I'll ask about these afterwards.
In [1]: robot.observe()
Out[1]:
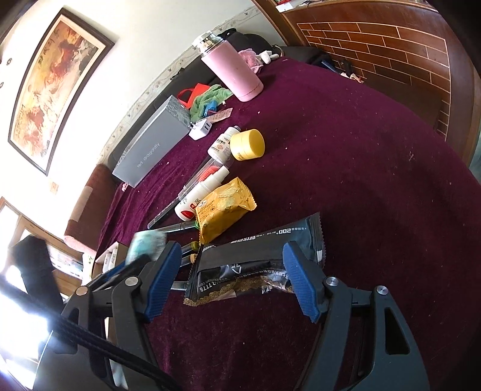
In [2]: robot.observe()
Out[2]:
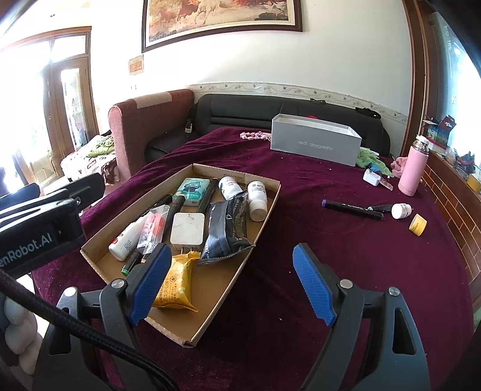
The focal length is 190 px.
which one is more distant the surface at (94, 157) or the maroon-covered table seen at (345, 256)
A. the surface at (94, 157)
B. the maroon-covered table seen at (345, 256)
A
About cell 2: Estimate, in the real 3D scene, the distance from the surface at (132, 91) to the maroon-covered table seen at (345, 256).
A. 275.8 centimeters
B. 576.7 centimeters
A
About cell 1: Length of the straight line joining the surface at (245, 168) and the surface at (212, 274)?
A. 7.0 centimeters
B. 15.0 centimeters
B
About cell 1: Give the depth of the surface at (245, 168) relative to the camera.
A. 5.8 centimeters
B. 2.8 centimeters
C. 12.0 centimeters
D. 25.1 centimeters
D
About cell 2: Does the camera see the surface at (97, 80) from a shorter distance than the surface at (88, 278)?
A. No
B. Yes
A
